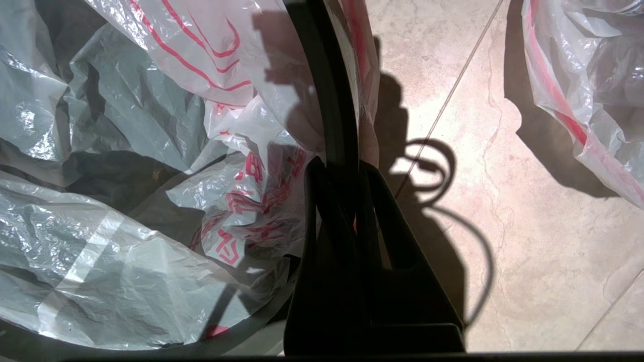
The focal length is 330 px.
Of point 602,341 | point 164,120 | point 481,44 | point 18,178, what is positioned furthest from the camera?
point 602,341

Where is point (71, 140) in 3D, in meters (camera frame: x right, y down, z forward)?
(-0.159, -0.027, 0.204)

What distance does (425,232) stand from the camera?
417 millimetres

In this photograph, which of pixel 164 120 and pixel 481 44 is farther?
pixel 481 44

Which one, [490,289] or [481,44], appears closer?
[481,44]

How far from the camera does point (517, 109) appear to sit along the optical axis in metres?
0.37

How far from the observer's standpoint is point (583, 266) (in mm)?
399

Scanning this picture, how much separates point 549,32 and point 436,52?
0.349ft

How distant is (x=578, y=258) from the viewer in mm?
398

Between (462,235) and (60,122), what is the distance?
41.1cm

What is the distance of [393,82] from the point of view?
0.38 m

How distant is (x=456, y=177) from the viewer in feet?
1.30

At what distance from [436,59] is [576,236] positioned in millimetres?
273

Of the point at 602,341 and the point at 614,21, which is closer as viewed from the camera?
the point at 614,21

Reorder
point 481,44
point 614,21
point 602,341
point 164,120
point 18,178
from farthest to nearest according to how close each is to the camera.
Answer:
point 602,341
point 481,44
point 614,21
point 164,120
point 18,178

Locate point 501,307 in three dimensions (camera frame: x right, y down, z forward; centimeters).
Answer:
(23.4, 16.4, 42.6)

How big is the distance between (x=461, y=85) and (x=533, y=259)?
235 millimetres

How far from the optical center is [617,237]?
38.6 centimetres

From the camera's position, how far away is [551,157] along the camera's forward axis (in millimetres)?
376

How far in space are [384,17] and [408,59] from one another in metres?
0.05

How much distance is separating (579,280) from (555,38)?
295 millimetres

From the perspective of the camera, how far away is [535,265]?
407 mm

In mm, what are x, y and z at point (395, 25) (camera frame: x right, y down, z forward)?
(81, -179, 367)
